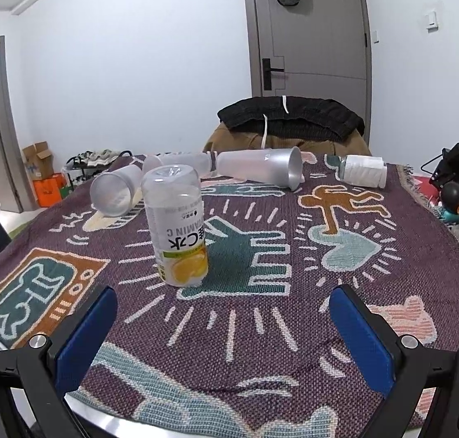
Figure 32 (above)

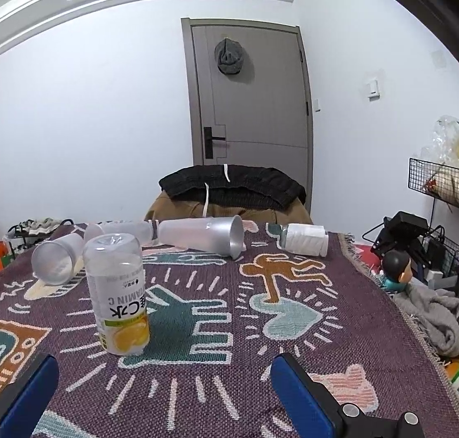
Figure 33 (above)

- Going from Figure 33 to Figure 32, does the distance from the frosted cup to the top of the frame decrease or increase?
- Decrease
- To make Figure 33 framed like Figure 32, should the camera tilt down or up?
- Down
